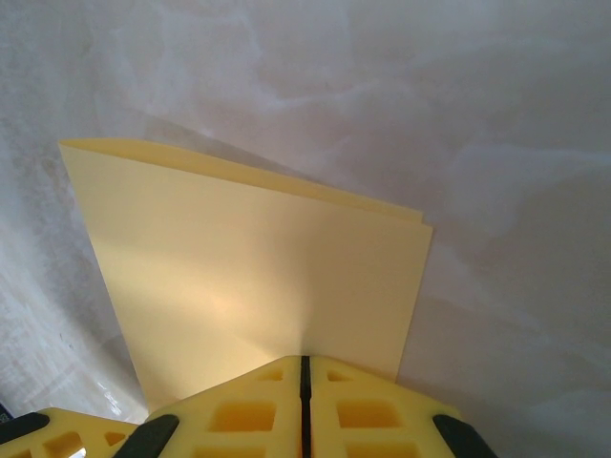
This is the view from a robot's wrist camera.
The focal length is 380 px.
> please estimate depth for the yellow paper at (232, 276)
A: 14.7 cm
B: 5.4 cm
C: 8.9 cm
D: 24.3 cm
C
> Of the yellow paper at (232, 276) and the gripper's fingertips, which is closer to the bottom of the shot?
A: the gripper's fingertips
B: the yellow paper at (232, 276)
A
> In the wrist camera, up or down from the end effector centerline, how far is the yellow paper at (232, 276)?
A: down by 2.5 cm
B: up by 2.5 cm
B
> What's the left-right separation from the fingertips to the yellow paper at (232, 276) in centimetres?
Left by 1.8 cm.
